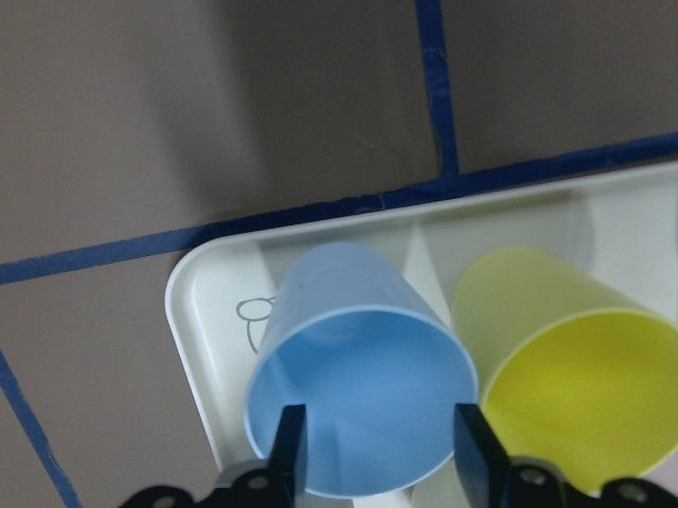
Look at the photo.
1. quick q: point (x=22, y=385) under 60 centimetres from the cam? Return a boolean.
true
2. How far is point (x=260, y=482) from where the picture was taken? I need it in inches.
4.4 inches
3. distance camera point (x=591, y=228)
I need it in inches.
8.8 inches
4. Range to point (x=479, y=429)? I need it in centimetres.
13.2 centimetres
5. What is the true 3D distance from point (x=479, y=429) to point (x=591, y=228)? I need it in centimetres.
13.3 centimetres
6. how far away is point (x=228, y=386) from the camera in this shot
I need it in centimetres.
25.3 centimetres
